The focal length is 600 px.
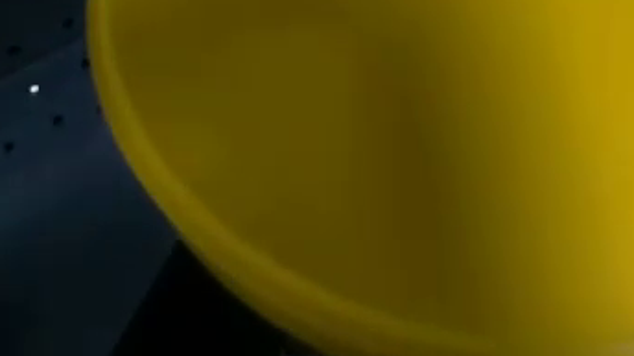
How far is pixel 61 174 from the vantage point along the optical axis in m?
0.320

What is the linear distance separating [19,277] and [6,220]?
33 mm

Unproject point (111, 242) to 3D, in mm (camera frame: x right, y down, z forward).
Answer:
(-96, 30, 298)

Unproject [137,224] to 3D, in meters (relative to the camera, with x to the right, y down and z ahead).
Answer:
(-0.085, 0.022, 0.302)

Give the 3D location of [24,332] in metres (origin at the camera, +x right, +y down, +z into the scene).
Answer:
(-0.125, 0.067, 0.278)

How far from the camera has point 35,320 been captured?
281 millimetres

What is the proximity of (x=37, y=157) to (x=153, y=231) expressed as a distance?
79 millimetres

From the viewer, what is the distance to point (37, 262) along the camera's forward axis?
0.969 ft

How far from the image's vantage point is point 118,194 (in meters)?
0.311

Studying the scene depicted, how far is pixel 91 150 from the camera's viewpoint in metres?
0.326

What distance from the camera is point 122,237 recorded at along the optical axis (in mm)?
299

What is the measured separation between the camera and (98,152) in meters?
0.325

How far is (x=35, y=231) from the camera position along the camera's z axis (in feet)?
0.998

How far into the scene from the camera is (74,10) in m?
0.291
